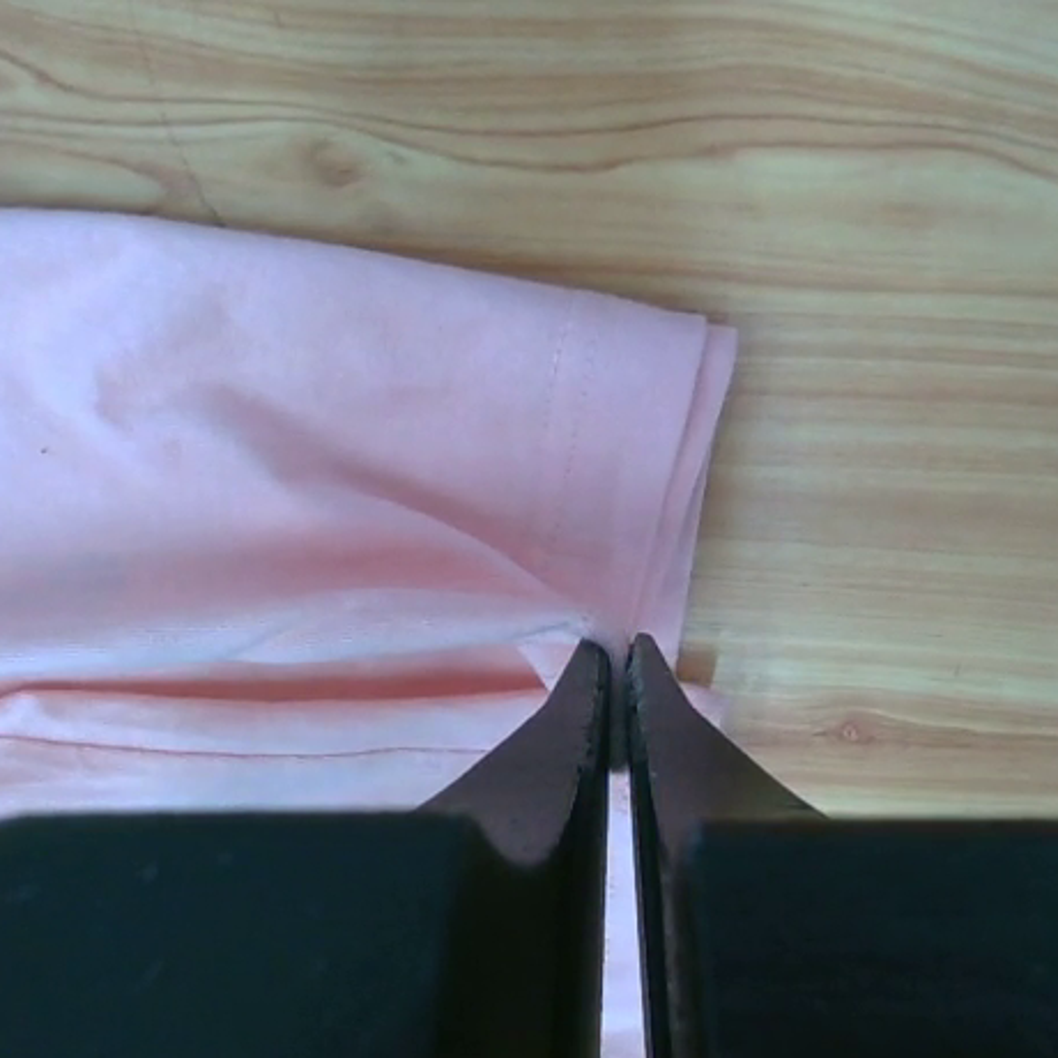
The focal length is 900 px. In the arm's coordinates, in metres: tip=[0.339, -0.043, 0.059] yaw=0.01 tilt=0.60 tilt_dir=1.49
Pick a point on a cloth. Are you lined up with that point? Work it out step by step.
Cloth: pixel (272, 516)
Where the gripper would land, going straight down: (611, 596)
Error right in the picture ≈ -0.067 m
Error up in the picture ≈ 0.020 m
Picture right, in the arm's axes = (cos(yaw), sin(yaw)) = (cos(0.01), sin(0.01)) = (1.000, 0.010)
Picture up, in the arm's axes = (-sin(yaw), cos(yaw)) = (-0.010, 1.000)
Move = error right * picture right + error up * picture up = -0.067 * (1.000, 0.010) + 0.020 * (-0.010, 1.000) = (-0.067, 0.019) m
Target = tip + move = (0.339, -0.043) + (-0.067, 0.019) = (0.272, -0.024) m
Length of the move = sqrt((-0.067)^2 + 0.019^2) = 0.070 m
Lined up (within 0.02 m)? 0.070 >= 0.02, so no
